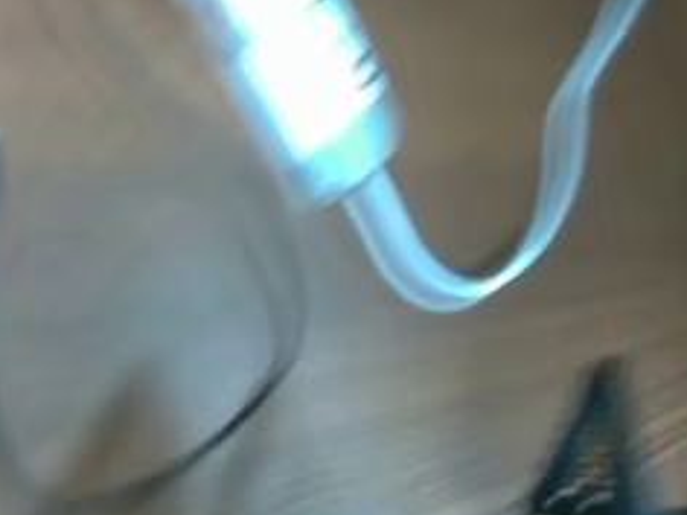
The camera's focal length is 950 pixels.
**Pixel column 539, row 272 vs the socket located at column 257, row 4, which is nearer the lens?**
The socket located at column 257, row 4 is closer to the camera.

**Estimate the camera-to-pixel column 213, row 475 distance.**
Roughly 479 millimeters from the viewpoint.

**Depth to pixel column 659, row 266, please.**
Close to 795 millimeters.

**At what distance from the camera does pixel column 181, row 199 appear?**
The camera is 477 millimeters from pixel column 181, row 199.

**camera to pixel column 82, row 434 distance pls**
The camera is 433 millimeters from pixel column 82, row 434.

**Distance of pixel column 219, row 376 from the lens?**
About 484 millimeters.

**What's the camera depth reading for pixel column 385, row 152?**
It's 540 millimeters away.

